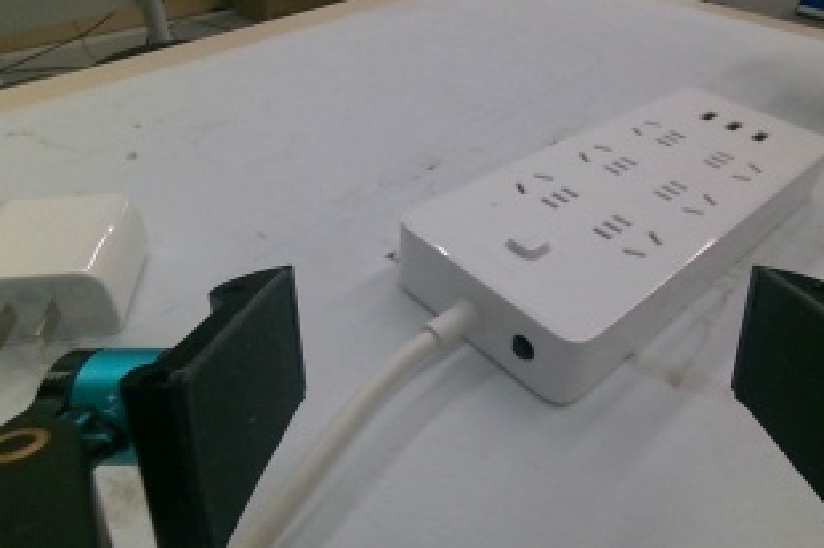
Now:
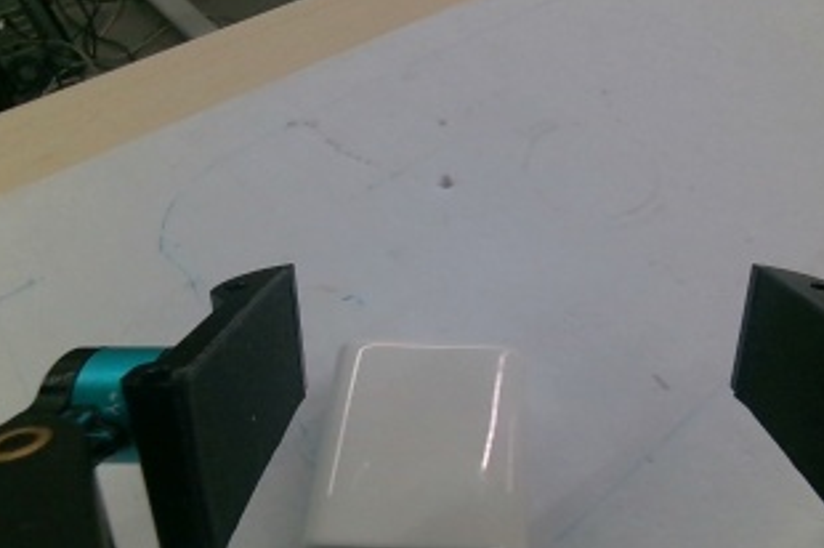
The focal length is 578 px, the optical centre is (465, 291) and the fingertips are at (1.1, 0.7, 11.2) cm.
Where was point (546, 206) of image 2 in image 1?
[205, 161]
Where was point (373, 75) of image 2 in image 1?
[89, 106]
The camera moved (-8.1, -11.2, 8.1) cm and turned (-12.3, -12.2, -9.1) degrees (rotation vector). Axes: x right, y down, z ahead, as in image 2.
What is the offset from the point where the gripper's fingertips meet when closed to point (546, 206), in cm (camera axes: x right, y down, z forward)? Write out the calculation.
Match in image 1: (205, 161)
Lens distortion: small
Corrected for the turn = (205, 161) rotated by (12.3, 12.2, 9.1) degrees = (361, 4)
Parallax in y = 4 − 206 = -202 px
Pixels from centre = 4 − 291 = -287 px
Depth = (focal length × move down − pixels from centre × move ahead) ÷ parallax = (578 × (-11.2) − (-287) × 8.1) ÷ (-202) = (-6473.6 − (-2324.7)) ÷ (-202) = -4148.9 ÷ (-202) = 20.5 cm
Right of the camera = (x − centre x) × depth ÷ focal length = (546 − 465) × 20.5 ÷ 578 = 2.9 cm
Down from the camera = (y − centre y) × depth ÷ focal length = (206 − 291) × 20.5 ÷ 578 = -3.0 cm
Offset = (right, down, depth) − fingertips = (2.9, -3.0, 20.5) − (1.1, 0.7, 11.2) = (1.8, -3.7, 9.3) cm
If I closed now, would that point be between the fingertips? no
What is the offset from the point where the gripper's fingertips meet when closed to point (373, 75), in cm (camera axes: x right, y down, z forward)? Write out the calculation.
Match in image 1: (89, 106)
Lens distortion: small
Corrected for the turn = (89, 106) rotated by (12.3, 12.2, 9.1) degrees = (259, -64)
Parallax in y = -64 − 75 = -139 px
Pixels from centre = -64 − 291 = -355 px
Depth = (focal length × move down − pixels from centre × move ahead) ÷ parallax = (578 × (-11.2) − (-355) × 8.1) ÷ (-139) = (-6473.6 − (-2875.5)) ÷ (-139) = -3598.1 ÷ (-139) = 25.9 cm
Right of the camera = (x − centre x) × depth ÷ focal length = (373 − 465) × 25.9 ÷ 578 = -4.1 cm
Down from the camera = (y − centre y) × depth ÷ focal length = (75 − 291) × 25.9 ÷ 578 = -9.7 cm
Offset = (right, down, depth) − fingertips = (-4.1, -9.7, 25.9) − (1.1, 0.7, 11.2) = (-5.2, -10.4, 14.7) cm
If I closed now, would that point be between the fingertips? no
